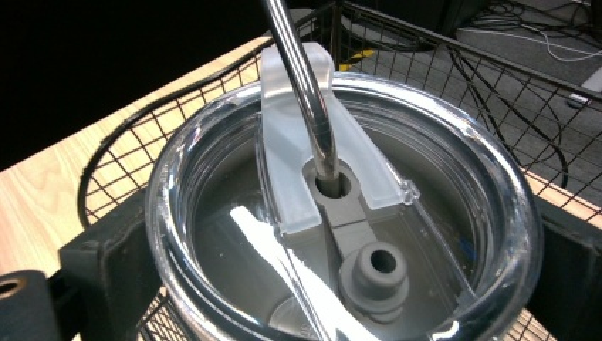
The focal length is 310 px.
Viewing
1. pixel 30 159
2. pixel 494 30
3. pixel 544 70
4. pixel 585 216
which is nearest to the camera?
pixel 585 216

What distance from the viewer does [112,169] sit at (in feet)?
1.105

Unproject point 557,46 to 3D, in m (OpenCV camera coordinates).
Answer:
(1.225, -0.591, 1.462)

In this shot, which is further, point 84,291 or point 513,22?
point 513,22

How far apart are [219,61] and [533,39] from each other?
1.720 m

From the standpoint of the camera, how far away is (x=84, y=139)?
0.368m

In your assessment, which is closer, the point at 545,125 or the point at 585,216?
the point at 585,216

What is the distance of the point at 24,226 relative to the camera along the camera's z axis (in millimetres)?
299

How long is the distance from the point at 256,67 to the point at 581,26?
6.327 ft

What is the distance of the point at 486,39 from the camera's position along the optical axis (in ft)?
5.051

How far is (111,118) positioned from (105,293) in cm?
40.0

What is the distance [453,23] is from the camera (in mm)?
1419

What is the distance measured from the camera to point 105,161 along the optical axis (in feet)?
1.131

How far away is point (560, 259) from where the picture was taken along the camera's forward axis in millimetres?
63

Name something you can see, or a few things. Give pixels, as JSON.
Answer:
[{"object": "clear round lid", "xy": [341, 213]}]

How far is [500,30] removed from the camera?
1570mm

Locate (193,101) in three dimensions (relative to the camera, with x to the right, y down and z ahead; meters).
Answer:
(-0.140, -0.090, 0.404)
